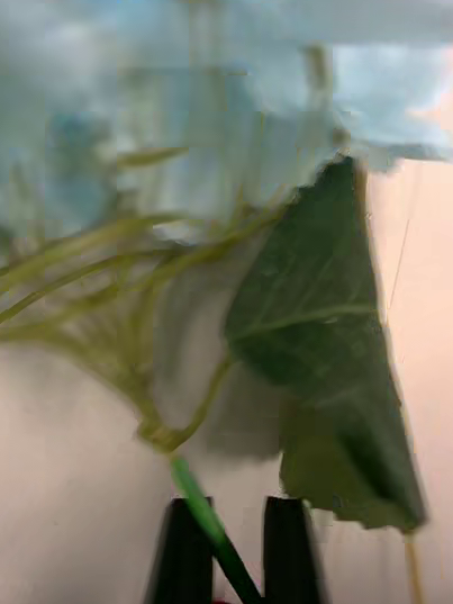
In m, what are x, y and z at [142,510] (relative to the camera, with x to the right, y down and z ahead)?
(-0.023, 0.058, 0.125)

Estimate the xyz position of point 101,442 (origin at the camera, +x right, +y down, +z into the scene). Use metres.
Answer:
(-0.034, 0.038, 0.121)

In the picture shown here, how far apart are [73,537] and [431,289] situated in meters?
0.142

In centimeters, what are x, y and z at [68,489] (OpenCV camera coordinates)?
(-4.2, 4.9, 11.8)

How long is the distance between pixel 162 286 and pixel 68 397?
0.128 feet

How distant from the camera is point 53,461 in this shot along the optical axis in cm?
11.6

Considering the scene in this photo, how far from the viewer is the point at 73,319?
0.384 feet

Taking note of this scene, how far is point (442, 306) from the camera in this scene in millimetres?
164

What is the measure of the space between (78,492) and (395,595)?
0.121 metres

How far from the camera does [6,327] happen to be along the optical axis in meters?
0.111

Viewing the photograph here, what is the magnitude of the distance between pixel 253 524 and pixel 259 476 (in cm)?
1.4

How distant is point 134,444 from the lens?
0.125m

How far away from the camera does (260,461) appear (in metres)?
0.133

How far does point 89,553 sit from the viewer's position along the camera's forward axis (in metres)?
0.119

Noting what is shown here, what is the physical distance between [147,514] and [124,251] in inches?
2.91

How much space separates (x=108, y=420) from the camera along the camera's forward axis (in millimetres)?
122

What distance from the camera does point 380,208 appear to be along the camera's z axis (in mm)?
154
